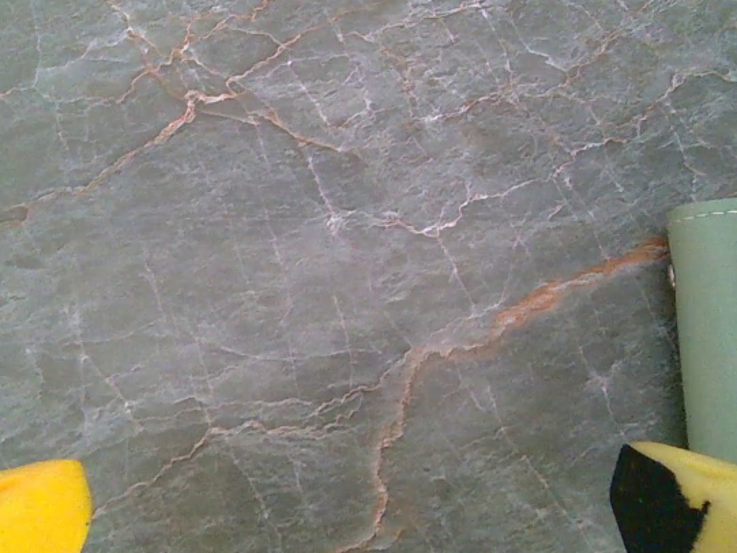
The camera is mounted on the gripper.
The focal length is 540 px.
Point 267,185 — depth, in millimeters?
144 millimeters
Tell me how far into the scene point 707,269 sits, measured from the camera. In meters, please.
0.126 meters
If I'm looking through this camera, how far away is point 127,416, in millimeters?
131 millimeters
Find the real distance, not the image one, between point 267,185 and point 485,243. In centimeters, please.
6.0 centimeters
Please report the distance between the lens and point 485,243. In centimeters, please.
14.3 centimeters
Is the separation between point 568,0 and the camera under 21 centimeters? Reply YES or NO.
YES
